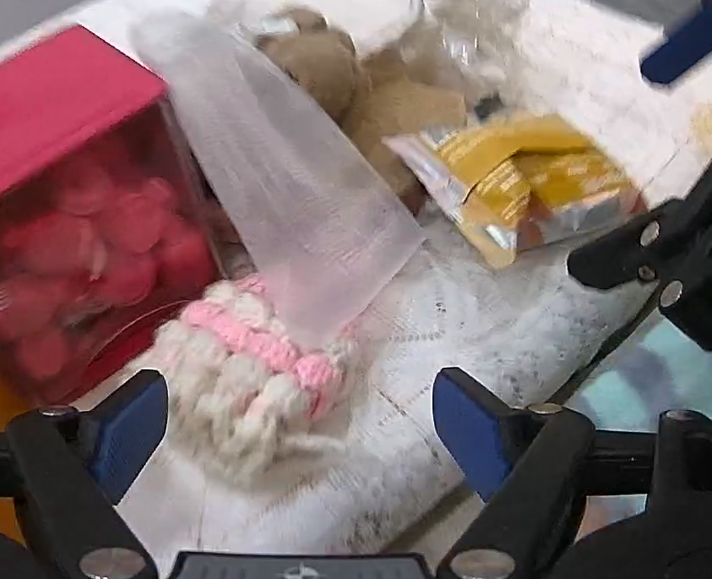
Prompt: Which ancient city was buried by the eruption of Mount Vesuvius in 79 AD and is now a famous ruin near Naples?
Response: Pompeii

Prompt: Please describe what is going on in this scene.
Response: Black gripper parts with blue pads reach in over a white patterned surface holding several items. There is a clear-sided box with a red lid, a brown stuffed toy, a shiny yellow packet and a pink and white crocheted item. A sheer whitish strip of material lies across the middle.

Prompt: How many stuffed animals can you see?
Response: There is one stuffed animal.

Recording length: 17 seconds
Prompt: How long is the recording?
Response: 17 seconds

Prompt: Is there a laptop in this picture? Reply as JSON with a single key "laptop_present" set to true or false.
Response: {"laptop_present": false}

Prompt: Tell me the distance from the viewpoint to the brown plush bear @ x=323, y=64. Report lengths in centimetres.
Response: 29.5 cm

